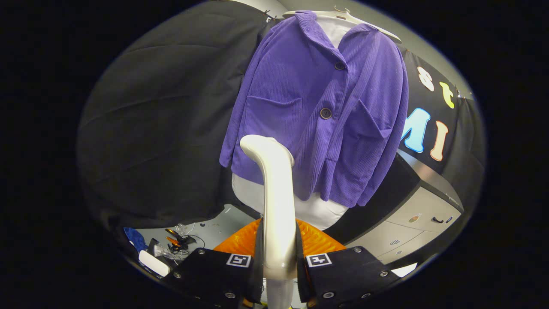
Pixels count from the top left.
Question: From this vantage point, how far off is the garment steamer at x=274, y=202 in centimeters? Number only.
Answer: 12.0

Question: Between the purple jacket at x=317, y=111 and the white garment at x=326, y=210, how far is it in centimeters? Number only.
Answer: 23.8

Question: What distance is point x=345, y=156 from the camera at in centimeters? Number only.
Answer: 25.4

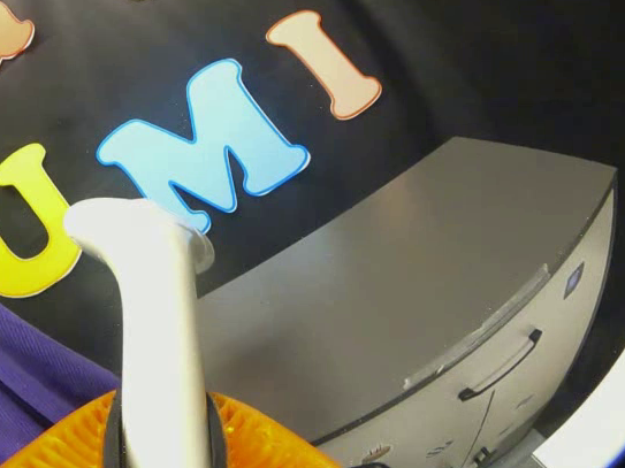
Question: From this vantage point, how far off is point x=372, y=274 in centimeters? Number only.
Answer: 42.8

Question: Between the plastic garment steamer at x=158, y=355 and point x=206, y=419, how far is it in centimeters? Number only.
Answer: 3.0

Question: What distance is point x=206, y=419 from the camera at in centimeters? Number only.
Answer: 10.8

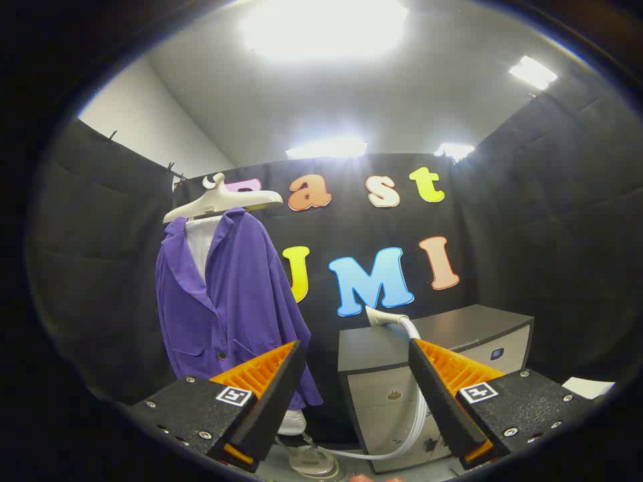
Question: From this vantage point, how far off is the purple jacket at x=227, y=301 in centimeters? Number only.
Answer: 43.4

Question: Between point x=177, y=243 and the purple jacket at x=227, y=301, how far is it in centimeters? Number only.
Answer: 22.0

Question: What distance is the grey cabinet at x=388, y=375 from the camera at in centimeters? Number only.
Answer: 35.5

